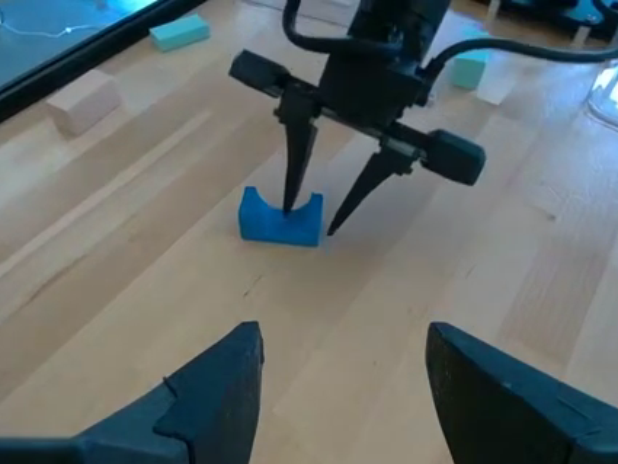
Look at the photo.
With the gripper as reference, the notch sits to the left.
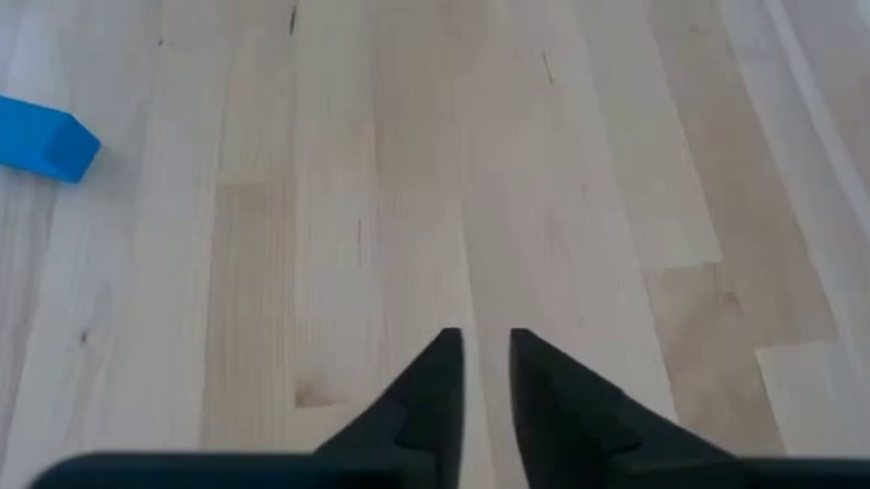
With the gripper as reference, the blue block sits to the left.
